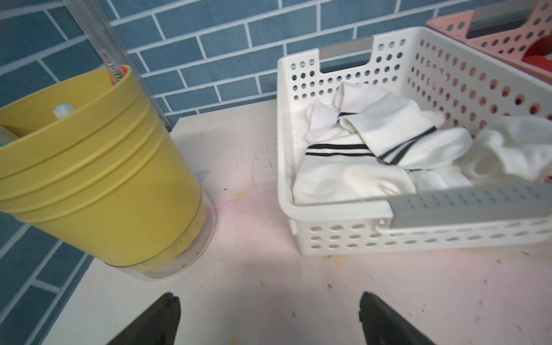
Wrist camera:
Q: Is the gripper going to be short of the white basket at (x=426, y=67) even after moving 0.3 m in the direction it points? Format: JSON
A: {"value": false}
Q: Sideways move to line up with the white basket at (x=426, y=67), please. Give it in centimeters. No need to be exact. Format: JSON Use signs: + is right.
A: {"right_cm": 22}
